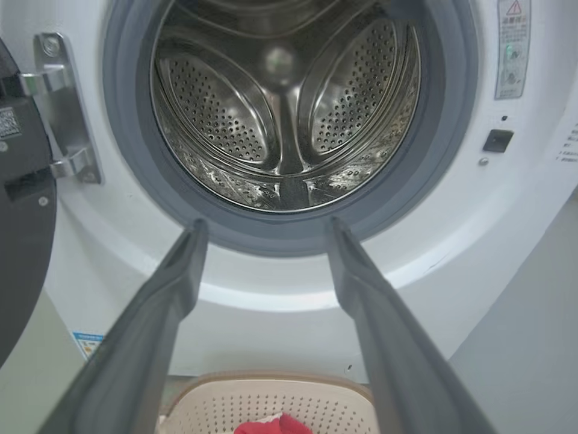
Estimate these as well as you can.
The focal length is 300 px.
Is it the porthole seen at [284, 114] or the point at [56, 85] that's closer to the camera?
point at [56, 85]
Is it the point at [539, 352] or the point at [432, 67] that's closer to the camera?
point at [432, 67]
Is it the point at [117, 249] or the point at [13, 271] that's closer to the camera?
point at [13, 271]
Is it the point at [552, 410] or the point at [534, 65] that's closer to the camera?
point at [534, 65]
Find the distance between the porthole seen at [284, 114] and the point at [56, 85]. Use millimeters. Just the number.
473
